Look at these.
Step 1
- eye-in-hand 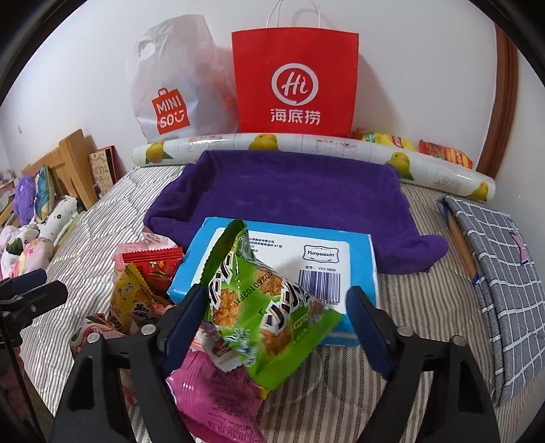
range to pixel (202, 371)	3.9 in
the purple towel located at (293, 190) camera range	12.6 in
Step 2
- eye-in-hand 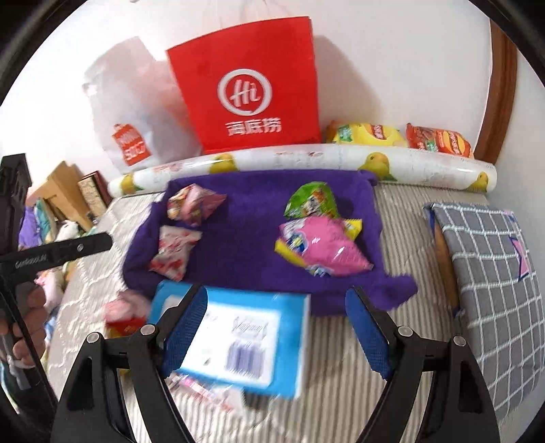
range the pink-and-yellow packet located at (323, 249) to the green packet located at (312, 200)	3.2 in
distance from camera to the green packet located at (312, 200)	10.3 in
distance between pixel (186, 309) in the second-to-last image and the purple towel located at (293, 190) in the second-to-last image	10.5 in
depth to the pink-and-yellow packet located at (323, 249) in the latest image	7.9 in
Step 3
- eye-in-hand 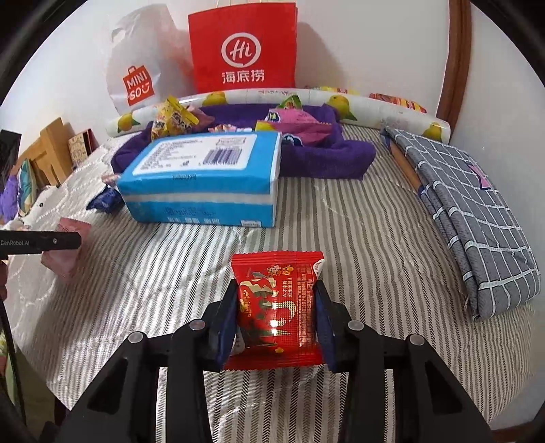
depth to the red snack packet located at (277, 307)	3.9 in
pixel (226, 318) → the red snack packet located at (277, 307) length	1.1 in
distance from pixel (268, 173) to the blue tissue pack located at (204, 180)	2.0 in
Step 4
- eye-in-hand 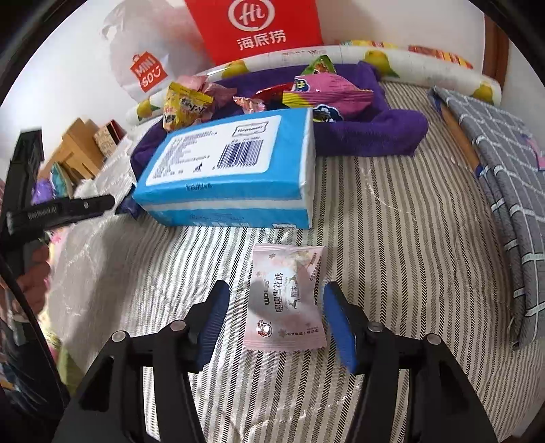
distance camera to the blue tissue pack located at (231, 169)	5.1 in
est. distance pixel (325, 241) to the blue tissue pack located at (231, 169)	3.4 in
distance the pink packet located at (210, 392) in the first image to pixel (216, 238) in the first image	4.7 in
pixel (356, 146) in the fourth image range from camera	7.0 in
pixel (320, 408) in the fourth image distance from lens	3.9 in
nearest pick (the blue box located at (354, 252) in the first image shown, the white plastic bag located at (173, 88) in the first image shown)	the blue box
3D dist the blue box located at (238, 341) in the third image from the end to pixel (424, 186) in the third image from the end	15.3 in
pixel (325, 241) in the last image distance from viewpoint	6.1 in
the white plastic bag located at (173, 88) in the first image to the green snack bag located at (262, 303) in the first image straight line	16.9 in
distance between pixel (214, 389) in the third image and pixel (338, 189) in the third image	9.0 in
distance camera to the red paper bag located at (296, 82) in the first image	12.0 in
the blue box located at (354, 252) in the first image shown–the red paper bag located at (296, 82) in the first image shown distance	12.6 in
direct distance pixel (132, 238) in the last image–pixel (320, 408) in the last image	10.0 in
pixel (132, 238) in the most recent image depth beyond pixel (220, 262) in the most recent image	1.7 in
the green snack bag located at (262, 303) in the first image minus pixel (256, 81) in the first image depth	-8.9 in
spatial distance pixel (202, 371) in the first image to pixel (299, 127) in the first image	15.9 in
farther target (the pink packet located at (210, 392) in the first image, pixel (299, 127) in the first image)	pixel (299, 127) in the first image
